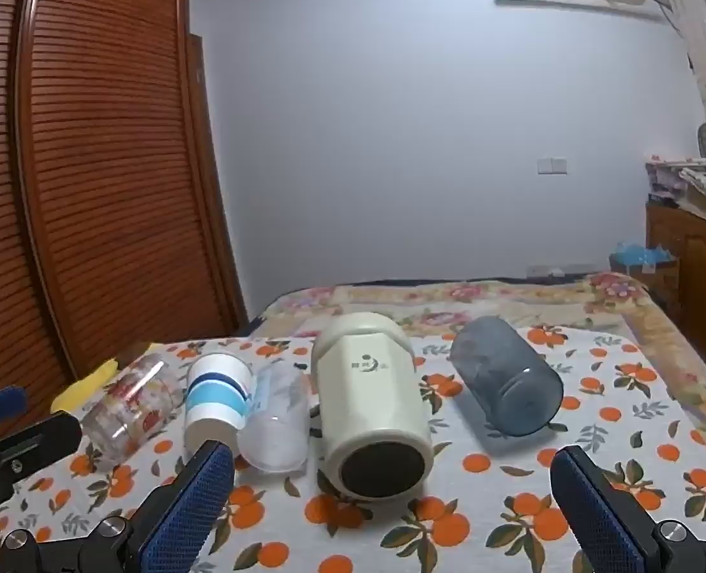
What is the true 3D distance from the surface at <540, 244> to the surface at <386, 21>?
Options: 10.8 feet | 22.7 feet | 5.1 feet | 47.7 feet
5.1 feet
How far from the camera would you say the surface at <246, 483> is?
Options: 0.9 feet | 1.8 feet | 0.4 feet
0.9 feet
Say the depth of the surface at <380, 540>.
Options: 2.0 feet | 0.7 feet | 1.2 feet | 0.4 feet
0.7 feet
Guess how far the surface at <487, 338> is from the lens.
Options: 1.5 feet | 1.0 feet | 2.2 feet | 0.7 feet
1.0 feet
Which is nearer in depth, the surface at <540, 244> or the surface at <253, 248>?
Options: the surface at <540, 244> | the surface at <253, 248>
the surface at <540, 244>
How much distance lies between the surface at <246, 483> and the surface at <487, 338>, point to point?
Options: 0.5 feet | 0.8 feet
0.8 feet
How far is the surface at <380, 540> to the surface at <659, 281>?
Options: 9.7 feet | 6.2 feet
6.2 feet
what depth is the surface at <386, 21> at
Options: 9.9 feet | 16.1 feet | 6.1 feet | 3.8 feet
6.1 feet
